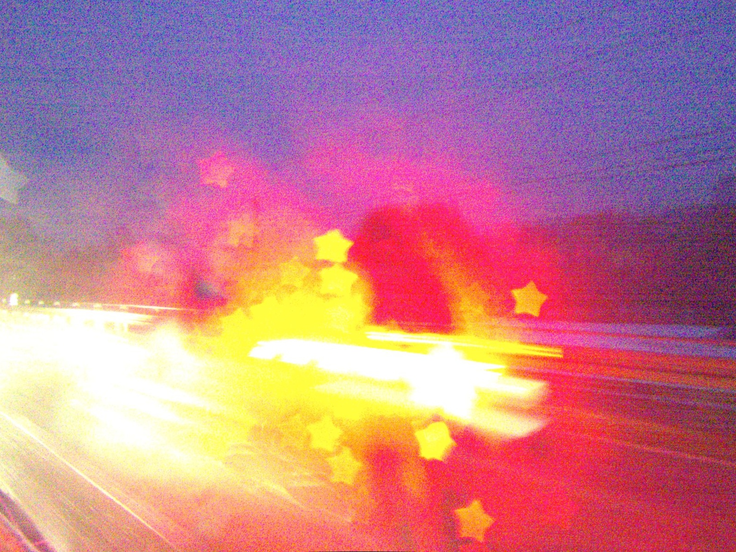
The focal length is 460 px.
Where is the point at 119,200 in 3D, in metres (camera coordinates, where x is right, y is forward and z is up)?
(-1.73, 3.18, 0.51)

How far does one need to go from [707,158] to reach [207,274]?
709 cm

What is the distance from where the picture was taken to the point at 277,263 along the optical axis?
334 cm

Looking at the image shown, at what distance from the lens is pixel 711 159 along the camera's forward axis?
21.4 ft

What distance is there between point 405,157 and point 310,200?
0.85m

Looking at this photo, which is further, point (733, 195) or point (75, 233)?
point (733, 195)

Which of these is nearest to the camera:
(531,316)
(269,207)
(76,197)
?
(531,316)

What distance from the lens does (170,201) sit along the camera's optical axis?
2998 mm

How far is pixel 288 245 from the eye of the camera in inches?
129

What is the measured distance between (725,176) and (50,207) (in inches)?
1905

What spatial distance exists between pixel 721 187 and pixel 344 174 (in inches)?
1876

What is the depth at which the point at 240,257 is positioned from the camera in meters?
3.14

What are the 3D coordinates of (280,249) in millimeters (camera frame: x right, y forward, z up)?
(-617, 3230, 181)

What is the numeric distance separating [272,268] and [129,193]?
1.11 metres

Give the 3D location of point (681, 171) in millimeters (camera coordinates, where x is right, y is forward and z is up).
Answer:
(4683, 6859, 1515)

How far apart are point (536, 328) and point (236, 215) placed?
6.61 ft

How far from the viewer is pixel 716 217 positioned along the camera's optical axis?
128 feet

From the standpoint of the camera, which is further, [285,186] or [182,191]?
[182,191]

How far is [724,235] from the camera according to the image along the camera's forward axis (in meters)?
37.6

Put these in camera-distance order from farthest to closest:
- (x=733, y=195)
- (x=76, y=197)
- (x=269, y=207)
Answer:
(x=733, y=195) > (x=76, y=197) > (x=269, y=207)

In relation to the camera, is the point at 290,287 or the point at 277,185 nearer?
the point at 277,185

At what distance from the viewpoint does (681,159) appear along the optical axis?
6.88 metres

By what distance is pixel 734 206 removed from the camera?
38074mm
